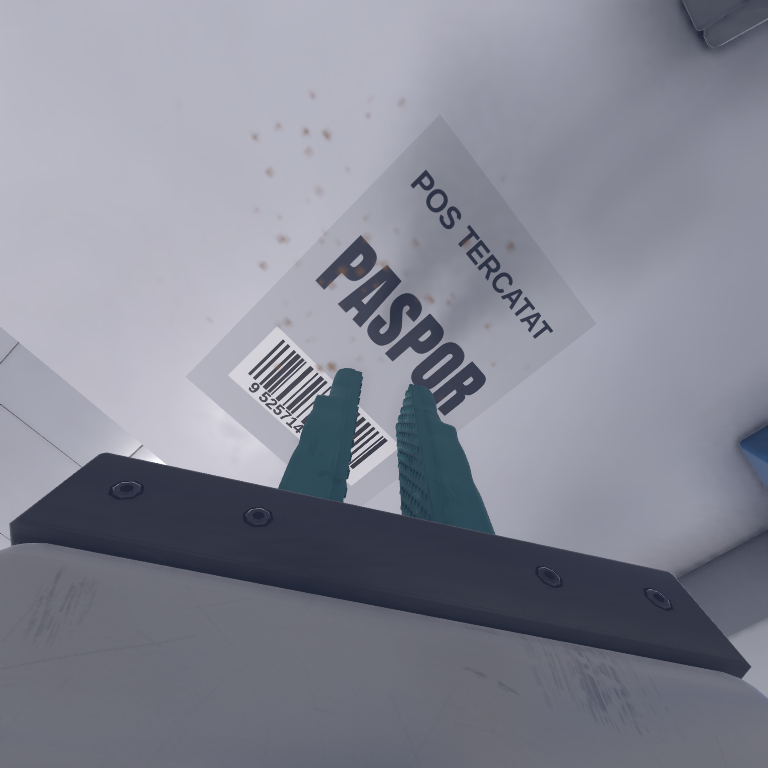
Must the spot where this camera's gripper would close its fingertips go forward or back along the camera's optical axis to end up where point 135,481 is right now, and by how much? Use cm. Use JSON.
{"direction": "back", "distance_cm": 12.0}

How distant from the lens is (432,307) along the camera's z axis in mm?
229

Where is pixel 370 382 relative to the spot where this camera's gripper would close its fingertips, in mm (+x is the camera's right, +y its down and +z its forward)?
(-6, -9, 59)

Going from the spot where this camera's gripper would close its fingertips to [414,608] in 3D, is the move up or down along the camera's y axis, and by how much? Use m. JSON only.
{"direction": "down", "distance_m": 0.025}

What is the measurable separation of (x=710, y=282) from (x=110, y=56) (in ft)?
1.07

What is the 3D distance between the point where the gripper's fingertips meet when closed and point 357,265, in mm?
82

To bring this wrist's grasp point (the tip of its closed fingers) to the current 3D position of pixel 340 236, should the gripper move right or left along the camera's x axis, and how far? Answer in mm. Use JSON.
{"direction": "left", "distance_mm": 21}

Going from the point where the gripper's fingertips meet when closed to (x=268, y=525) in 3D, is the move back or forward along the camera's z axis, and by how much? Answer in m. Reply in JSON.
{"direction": "back", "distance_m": 0.121}

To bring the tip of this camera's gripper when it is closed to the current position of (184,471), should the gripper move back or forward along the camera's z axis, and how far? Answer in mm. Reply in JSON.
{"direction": "back", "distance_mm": 114}

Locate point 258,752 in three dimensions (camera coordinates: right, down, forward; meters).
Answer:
(-0.011, 0.034, 0.037)

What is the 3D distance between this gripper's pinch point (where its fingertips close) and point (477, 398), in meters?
0.09

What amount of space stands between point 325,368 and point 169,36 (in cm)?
17.3

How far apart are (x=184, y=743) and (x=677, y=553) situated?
0.35 m

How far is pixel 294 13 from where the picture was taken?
0.18 meters

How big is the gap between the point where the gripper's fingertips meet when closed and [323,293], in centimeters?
7.8

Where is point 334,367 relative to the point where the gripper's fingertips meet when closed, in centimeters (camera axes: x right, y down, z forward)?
(-2.8, -1.8, 5.6)

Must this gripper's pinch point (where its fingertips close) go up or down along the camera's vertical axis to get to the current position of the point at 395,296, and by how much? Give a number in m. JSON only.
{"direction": "up", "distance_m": 0.057}

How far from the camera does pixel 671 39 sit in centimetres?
18.6

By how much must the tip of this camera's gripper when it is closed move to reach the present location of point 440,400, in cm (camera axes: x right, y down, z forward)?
(3.7, 0.2, 6.3)

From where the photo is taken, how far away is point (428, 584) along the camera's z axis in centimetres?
6.1
